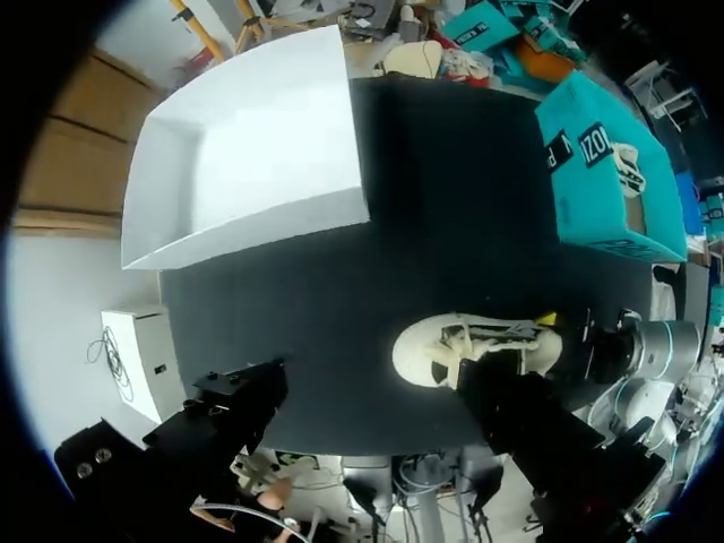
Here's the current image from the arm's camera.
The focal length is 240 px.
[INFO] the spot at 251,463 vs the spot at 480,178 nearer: the spot at 480,178
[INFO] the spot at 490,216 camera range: 0.323 m
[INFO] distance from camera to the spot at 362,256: 0.334 m
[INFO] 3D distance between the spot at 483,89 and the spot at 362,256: 0.406 m
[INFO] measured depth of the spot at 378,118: 0.326 m
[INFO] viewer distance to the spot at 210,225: 0.342 m
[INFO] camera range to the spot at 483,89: 0.314 m
